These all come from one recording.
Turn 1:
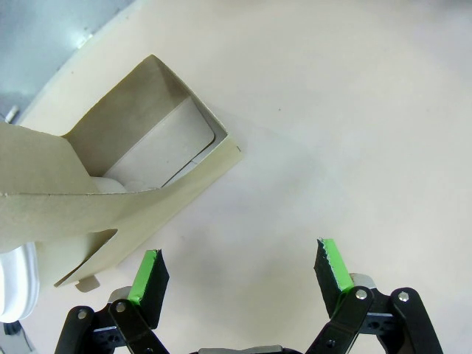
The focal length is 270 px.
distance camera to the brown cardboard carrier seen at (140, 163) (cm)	26.4
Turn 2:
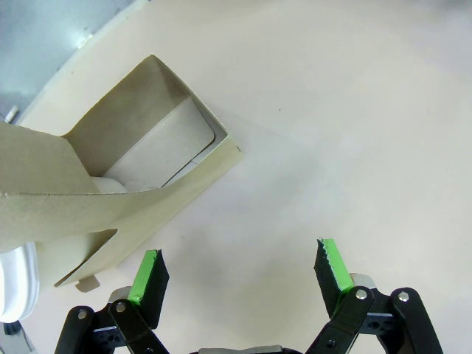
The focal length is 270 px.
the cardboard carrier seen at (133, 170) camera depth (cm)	26.4
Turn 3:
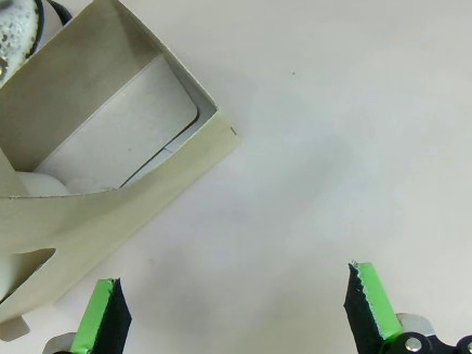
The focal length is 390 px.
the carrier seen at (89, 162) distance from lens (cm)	26.1
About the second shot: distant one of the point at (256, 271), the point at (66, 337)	point at (256, 271)
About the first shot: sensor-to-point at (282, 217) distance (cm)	23.9
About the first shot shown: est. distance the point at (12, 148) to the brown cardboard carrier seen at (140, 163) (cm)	16.5
